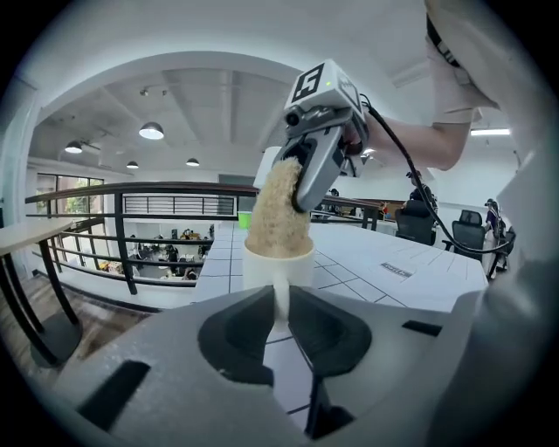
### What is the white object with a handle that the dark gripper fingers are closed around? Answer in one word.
Mug

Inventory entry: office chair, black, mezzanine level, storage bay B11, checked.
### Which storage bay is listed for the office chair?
Bay B11

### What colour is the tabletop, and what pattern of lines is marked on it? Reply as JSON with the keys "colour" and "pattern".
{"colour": "white", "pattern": "grid"}

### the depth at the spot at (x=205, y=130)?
412 cm

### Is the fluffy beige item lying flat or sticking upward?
Sticking upward

